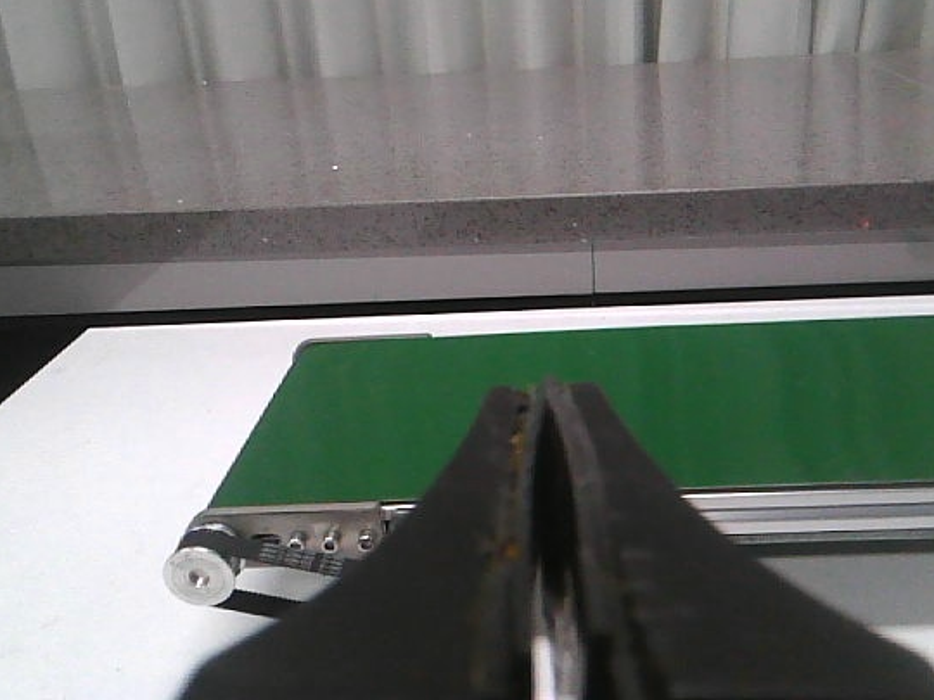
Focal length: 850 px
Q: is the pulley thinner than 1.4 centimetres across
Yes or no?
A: No.
